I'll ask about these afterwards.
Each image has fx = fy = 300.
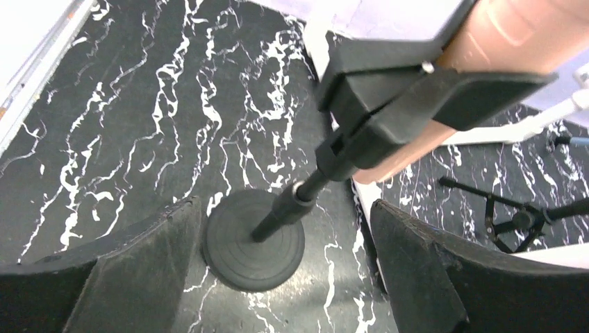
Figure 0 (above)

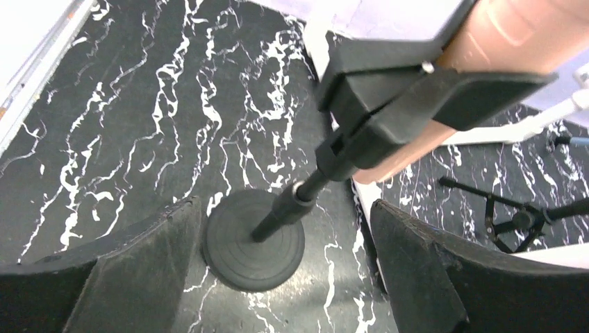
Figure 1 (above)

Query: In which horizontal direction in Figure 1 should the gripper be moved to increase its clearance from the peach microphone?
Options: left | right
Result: left
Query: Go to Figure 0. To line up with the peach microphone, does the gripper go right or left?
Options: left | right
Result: right
